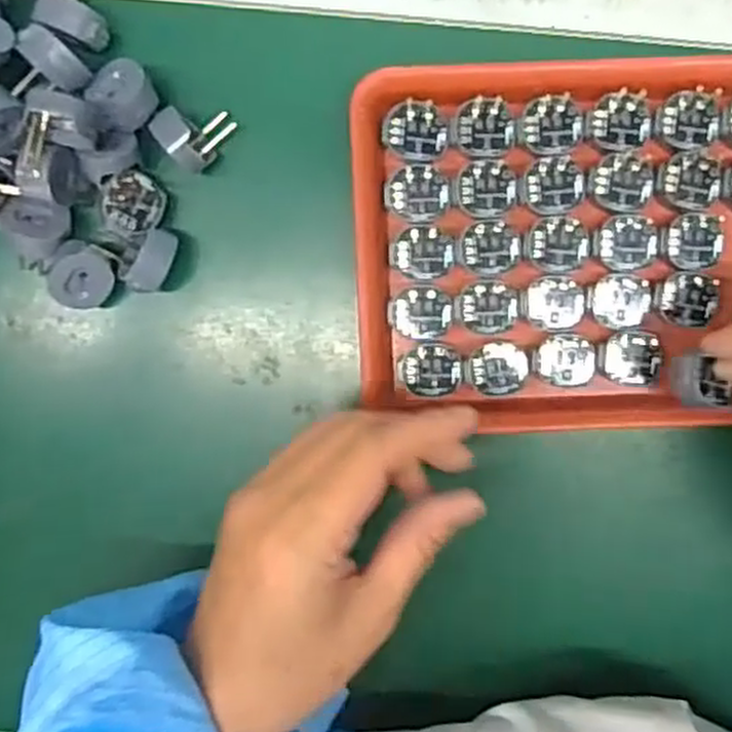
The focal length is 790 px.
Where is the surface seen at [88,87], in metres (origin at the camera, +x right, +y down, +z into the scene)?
(-0.113, -0.116, 0.344)

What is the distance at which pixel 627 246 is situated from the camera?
343mm

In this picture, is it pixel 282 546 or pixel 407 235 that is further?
pixel 407 235

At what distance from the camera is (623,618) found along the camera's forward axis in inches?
14.04

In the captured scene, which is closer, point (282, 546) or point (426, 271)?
point (282, 546)

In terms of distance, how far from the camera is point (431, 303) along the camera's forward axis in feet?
1.163

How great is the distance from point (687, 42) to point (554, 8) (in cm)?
6.1

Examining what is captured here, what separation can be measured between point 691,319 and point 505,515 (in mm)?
122

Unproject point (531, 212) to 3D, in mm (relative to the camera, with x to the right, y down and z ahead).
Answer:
(75, -68, 346)

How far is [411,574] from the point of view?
0.963 ft

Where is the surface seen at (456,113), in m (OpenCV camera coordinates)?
(0.041, -0.110, 0.343)

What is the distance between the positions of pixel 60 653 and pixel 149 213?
0.607ft

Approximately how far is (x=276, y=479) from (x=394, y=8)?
21.6 centimetres

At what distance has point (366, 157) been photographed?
343 mm

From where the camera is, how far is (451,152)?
0.347 meters

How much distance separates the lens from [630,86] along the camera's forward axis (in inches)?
13.24

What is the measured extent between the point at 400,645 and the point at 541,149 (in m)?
0.226

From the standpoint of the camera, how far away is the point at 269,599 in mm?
265

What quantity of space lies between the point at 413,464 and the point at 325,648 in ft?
0.249

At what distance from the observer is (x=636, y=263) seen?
344 mm
